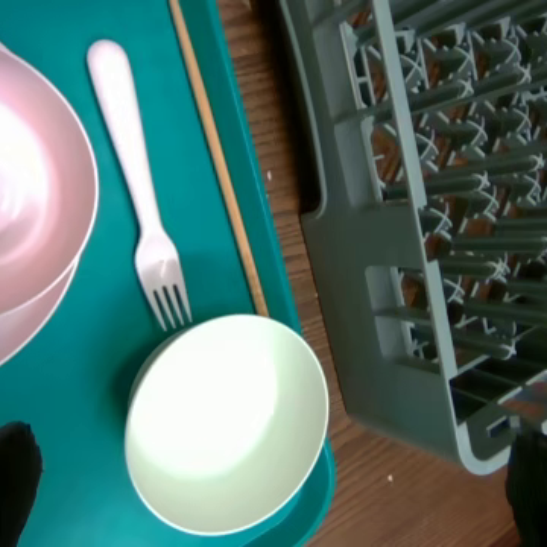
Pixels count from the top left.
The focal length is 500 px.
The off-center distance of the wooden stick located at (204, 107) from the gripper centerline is 0.042 meters left.
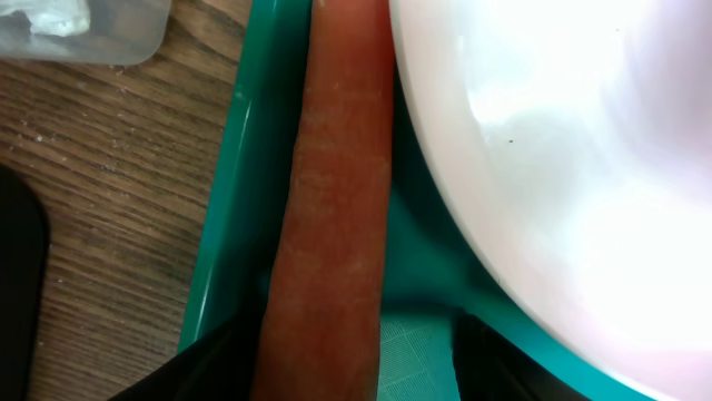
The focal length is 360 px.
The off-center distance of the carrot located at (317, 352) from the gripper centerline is 0.007 meters left.
